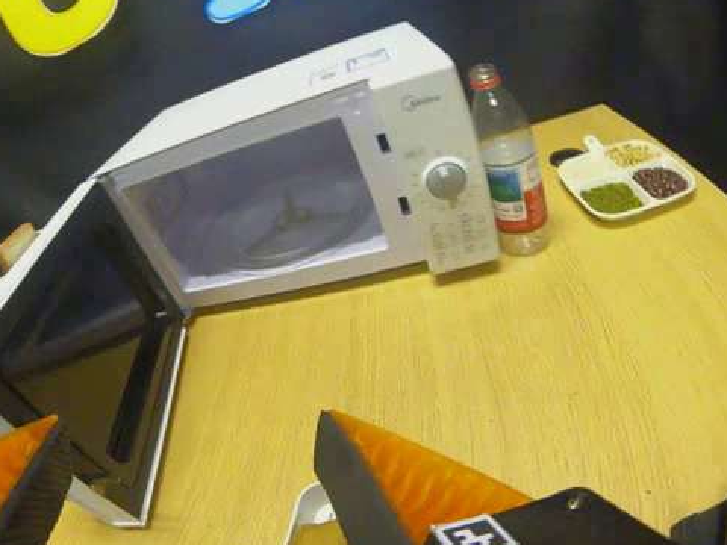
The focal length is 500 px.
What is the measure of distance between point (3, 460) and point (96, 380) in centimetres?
27.6

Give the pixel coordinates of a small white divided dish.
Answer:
(623,179)

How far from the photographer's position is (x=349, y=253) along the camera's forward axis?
53.2 centimetres

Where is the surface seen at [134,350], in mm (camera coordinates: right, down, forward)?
(-205, 87, 417)

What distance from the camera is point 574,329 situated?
0.41m

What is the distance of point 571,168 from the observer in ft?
1.92

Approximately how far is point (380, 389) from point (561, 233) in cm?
26.8

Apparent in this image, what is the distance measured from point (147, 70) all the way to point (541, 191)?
63.7 cm

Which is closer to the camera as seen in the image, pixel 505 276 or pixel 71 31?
pixel 505 276

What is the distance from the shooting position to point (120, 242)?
1.502ft

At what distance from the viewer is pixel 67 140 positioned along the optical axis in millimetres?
765

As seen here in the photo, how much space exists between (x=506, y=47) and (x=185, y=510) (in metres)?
0.76

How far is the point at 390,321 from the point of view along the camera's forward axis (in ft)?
1.58

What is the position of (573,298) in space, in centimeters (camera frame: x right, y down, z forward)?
(19.9, 3.1, 43.3)

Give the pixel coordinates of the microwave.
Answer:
(321,165)

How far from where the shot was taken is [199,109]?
570 millimetres

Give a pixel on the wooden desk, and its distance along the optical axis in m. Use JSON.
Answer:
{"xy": [574, 374], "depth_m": 0.369}

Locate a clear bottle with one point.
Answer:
[508, 165]

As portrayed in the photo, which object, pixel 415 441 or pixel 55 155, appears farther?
pixel 55 155

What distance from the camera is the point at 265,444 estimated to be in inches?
15.76

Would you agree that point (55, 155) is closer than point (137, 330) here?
No
